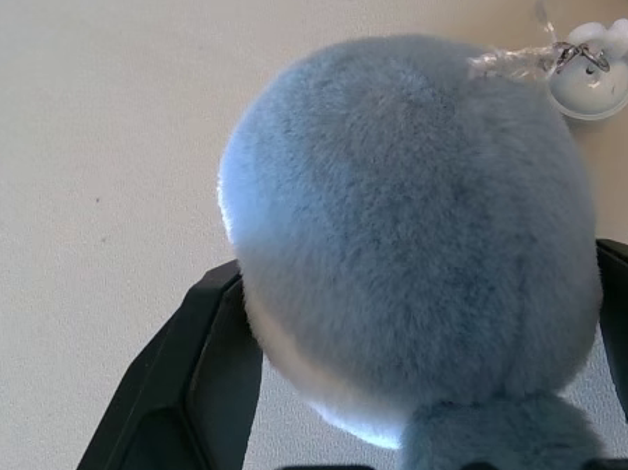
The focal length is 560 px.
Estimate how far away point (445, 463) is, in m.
0.080
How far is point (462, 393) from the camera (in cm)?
8.8
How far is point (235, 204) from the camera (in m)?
0.102
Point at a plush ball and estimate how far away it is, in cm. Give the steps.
Position in the image: (407, 199)
Endpoints: (242, 273), (593, 217)
Size in pixels = sqrt((593 - 242)^2 + (273 - 217)^2) = 355 px
Actual size ≈ 6.5 cm
Distance from the camera = focal length * actual size / size in pixels = 560 * 6.5 / 355 = 10.3 cm
